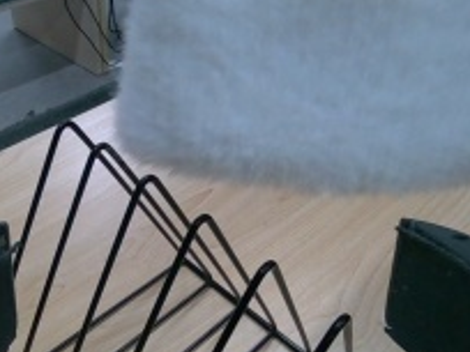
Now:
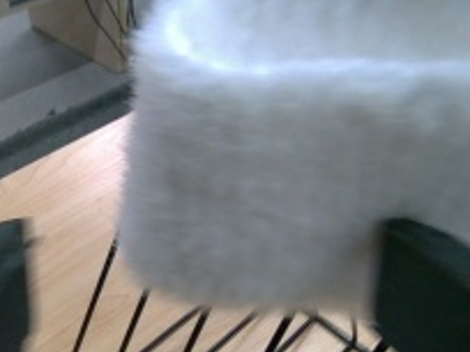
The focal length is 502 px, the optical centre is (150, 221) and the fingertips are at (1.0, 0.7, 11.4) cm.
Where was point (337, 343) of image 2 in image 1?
[261, 331]
